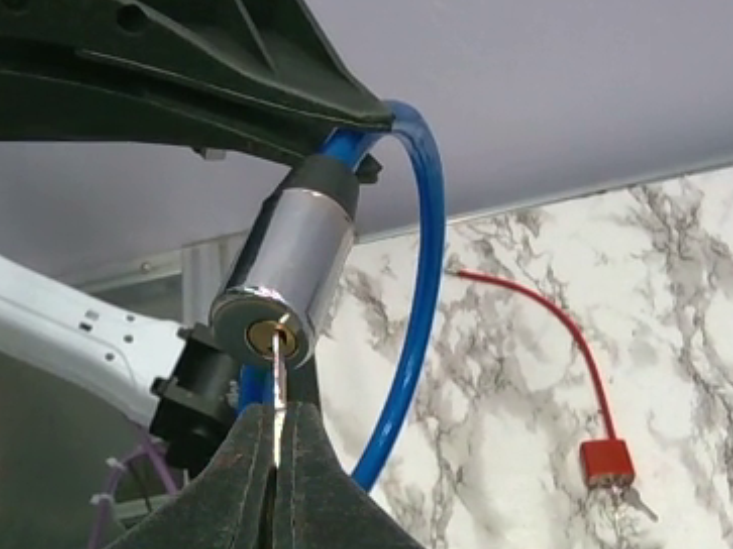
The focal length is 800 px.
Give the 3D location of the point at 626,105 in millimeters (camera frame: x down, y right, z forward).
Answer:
(-166, 256, 808)

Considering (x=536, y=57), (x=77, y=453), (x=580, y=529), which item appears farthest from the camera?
(x=536, y=57)

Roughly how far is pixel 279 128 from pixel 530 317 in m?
0.508

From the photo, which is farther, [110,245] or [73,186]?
[110,245]

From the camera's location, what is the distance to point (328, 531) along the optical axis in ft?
0.274

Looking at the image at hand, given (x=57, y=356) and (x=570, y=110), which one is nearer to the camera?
(x=57, y=356)

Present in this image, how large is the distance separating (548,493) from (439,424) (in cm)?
10.3

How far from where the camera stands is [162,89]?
0.803ft

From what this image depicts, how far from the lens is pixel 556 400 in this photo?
0.649 metres

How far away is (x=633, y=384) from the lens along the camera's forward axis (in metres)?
0.650

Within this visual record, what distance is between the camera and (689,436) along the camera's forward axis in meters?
0.609

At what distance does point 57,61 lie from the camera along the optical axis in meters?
0.241

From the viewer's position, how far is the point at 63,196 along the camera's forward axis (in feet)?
2.558

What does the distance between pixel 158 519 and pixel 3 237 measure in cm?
79.7

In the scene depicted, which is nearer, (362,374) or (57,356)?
(57,356)

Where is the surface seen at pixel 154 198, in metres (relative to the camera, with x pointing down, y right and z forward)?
(-0.077, -0.216, 0.801)

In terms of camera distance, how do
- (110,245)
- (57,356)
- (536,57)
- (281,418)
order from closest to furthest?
(281,418)
(57,356)
(536,57)
(110,245)

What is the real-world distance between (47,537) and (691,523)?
495 millimetres

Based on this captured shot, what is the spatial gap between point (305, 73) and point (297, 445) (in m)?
0.157

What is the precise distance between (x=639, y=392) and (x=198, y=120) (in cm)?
50.3

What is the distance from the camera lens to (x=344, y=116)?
0.230 m

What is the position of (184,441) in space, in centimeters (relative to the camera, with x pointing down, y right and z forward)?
(11.5, -12.6, 53.7)

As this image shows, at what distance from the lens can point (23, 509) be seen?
64.3cm
